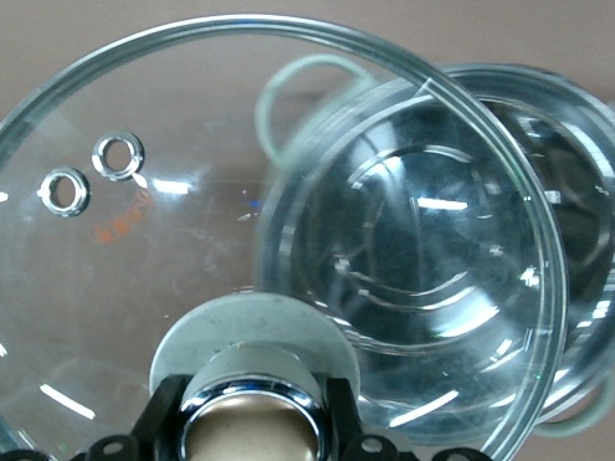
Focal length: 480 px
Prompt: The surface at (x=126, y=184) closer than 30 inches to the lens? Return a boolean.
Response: True

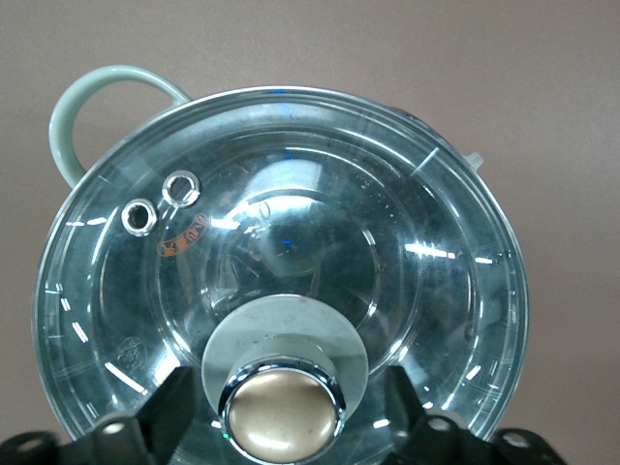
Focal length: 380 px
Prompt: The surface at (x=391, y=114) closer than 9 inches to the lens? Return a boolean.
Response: True

